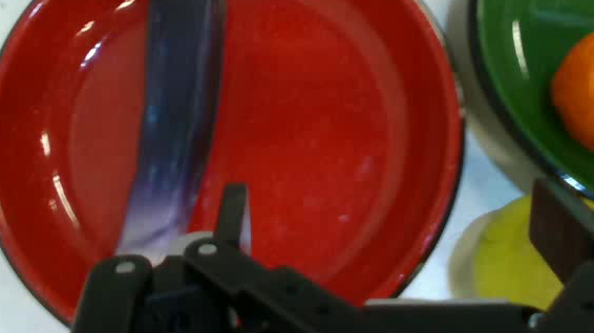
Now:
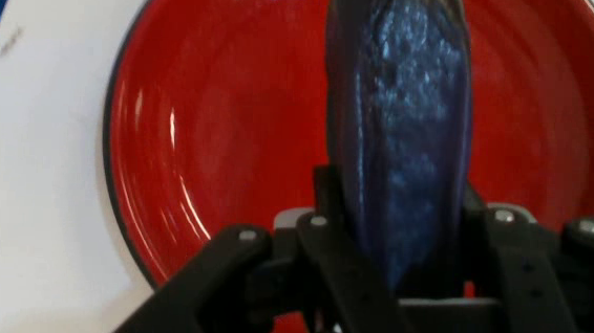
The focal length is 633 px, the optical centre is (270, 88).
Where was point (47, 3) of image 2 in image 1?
out of view
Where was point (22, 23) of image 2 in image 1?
out of view
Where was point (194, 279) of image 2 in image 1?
on the gripper
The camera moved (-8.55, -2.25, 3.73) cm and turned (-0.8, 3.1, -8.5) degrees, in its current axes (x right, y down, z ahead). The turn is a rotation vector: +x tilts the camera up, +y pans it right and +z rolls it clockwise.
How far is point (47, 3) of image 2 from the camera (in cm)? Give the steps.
Match in image 1: out of view, so can't triangulate
Depth by eye ≈ 33.7 cm
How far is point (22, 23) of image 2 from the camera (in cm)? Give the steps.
Match in image 1: out of view, so can't triangulate
Depth by eye ≈ 33.3 cm
